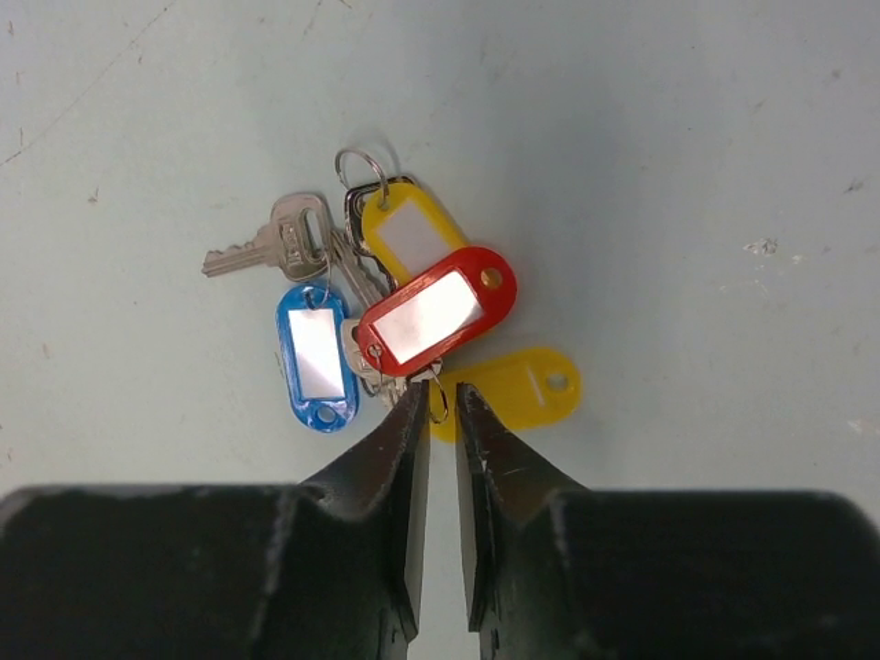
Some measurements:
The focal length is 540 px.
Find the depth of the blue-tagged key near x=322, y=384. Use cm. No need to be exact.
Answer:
18
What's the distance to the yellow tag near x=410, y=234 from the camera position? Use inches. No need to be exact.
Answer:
6
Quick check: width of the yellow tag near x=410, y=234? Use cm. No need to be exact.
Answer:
2
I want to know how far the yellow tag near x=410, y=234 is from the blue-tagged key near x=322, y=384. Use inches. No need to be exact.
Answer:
2
